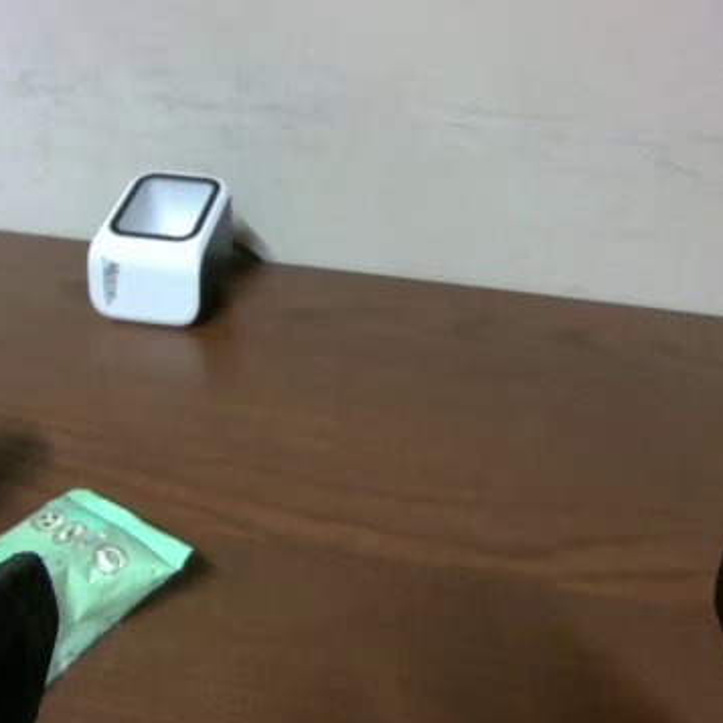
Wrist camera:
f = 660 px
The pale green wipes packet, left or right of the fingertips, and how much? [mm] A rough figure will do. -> 116 millimeters to the left, roughly.
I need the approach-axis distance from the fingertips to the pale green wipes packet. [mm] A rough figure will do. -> Around 153 millimeters forward.
